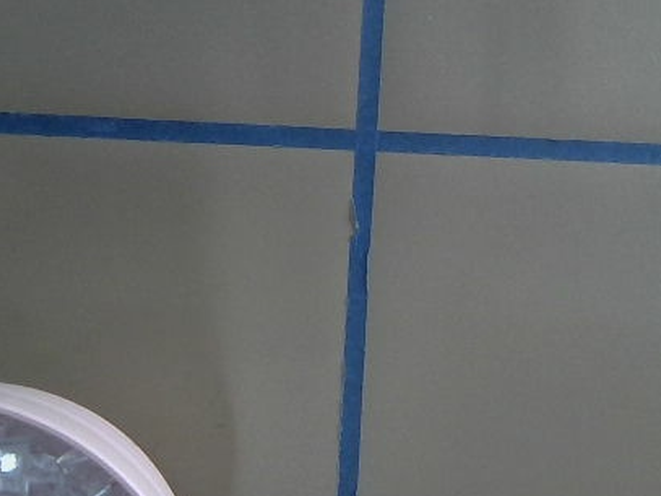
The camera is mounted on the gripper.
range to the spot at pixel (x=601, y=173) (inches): 13.9
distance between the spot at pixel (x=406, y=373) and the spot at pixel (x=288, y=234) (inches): 3.5
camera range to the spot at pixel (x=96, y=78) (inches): 13.7
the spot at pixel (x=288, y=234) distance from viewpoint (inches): 14.0
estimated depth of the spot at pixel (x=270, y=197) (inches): 13.9
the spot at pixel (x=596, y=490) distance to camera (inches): 14.6
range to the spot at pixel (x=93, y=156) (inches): 13.8
